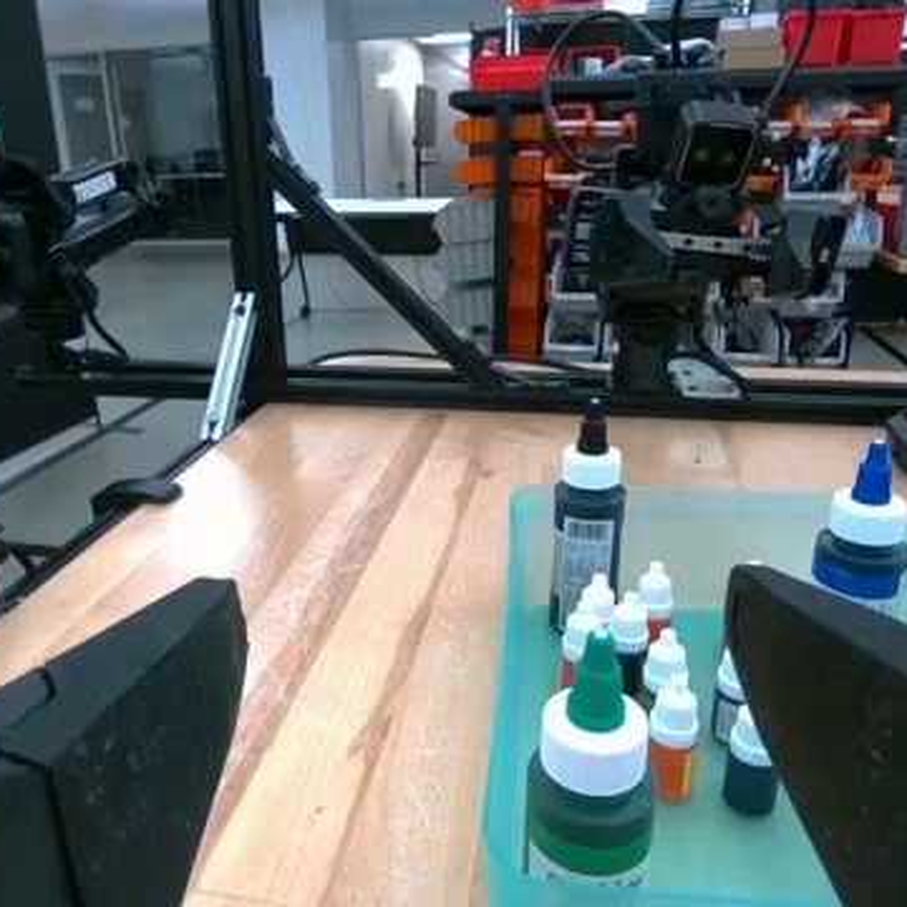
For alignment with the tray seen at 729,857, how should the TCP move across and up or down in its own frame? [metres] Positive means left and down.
(-0.101, 0.174)
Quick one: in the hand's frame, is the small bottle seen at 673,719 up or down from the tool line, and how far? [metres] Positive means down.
0.137
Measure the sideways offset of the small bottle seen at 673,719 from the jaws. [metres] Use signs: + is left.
-0.086
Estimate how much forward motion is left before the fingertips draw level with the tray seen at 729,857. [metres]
0.120
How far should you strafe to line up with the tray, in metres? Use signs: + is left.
-0.101
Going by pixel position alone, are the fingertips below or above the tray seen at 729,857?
above
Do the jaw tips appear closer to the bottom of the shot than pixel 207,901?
no
